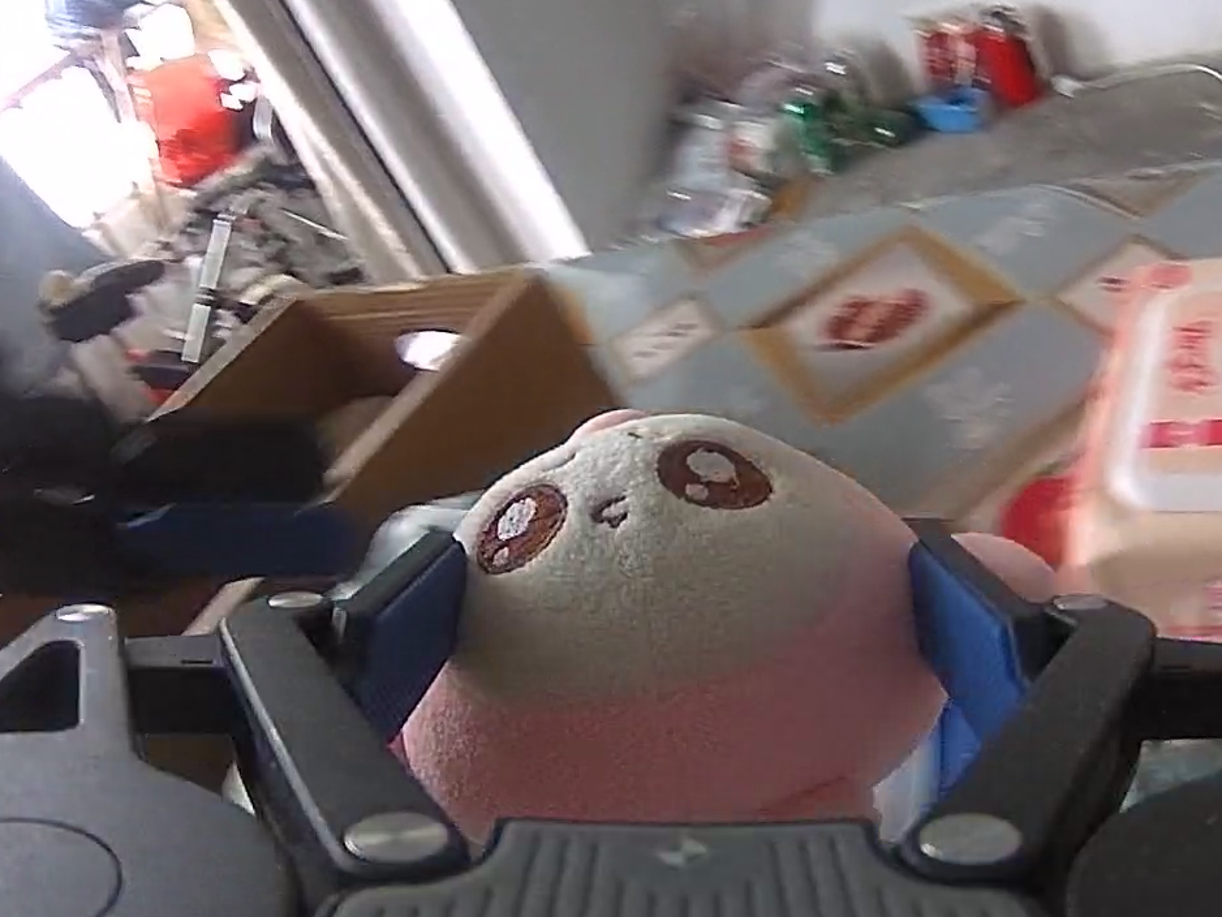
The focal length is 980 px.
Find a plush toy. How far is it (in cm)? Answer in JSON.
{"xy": [631, 559], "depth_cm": 12.1}
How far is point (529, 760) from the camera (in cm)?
11.3
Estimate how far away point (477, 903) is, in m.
0.052
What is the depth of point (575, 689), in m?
0.115
